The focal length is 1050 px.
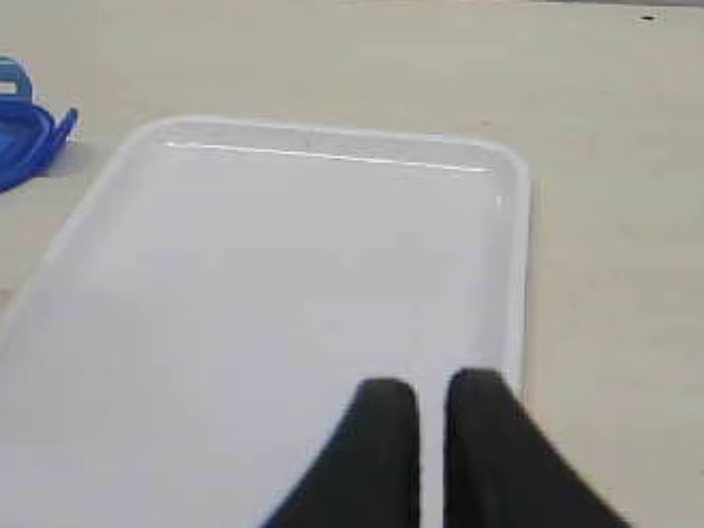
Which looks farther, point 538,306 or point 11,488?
point 538,306

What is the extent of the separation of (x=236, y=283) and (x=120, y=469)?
0.11 meters

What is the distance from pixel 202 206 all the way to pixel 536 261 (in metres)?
0.16

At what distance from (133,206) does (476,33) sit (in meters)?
0.27

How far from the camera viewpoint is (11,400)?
38.8 cm

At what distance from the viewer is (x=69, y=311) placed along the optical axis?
1.404 feet

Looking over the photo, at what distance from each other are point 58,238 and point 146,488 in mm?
145

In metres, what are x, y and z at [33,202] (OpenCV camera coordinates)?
(-0.148, -0.029, 0.496)

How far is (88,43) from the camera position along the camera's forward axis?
639 millimetres

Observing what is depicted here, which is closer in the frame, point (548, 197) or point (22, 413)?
point (22, 413)

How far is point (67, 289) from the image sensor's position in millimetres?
438

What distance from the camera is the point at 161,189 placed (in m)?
0.50

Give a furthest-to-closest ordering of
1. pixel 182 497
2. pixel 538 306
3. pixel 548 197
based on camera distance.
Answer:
1. pixel 548 197
2. pixel 538 306
3. pixel 182 497

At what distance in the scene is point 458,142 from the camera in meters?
0.53

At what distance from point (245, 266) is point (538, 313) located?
12.5cm

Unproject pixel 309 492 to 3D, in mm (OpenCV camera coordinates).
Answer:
(-4, 19, 89)

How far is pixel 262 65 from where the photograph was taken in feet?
2.03

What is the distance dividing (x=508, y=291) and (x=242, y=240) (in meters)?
0.12

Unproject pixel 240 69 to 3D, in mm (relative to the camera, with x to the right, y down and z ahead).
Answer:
(-65, -114, 613)

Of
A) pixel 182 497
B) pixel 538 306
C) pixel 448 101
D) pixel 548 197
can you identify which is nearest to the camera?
pixel 182 497

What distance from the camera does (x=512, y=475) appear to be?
0.09 meters

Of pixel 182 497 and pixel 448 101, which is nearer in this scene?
pixel 182 497

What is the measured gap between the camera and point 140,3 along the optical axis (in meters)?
0.69
